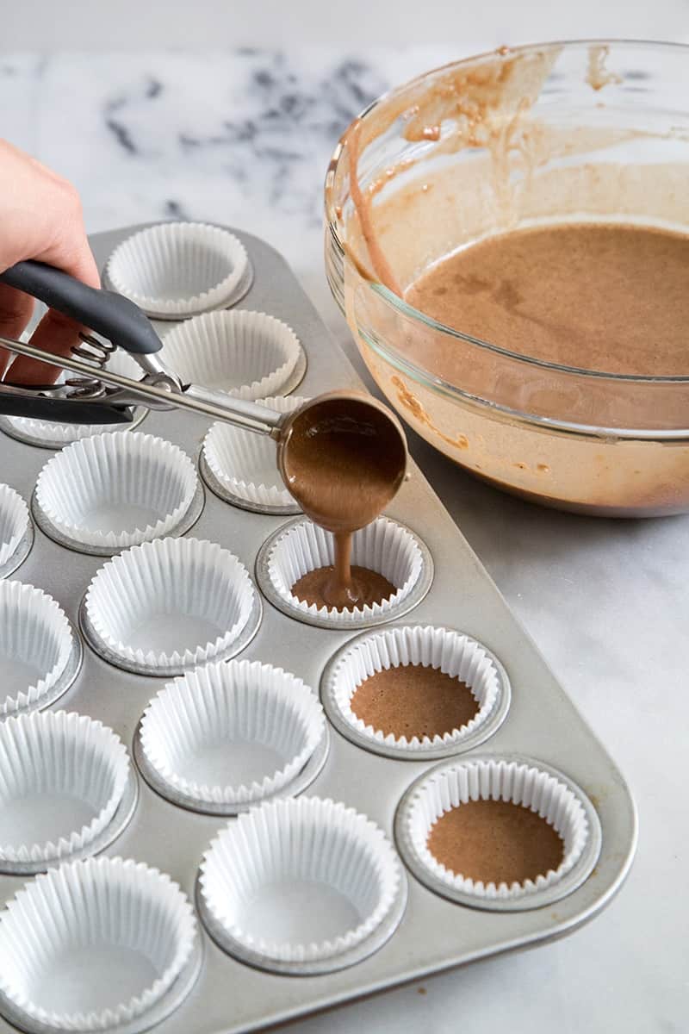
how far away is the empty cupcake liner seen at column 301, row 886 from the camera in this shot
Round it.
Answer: 28 inches
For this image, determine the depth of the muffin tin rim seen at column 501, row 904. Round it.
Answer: 26 inches
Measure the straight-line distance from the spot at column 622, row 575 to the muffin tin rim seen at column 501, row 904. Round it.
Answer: 8 inches
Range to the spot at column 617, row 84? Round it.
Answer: 37 inches
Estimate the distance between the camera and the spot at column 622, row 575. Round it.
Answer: 33 inches
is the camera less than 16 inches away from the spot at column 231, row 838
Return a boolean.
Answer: false
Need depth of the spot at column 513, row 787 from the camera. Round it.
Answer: 28 inches
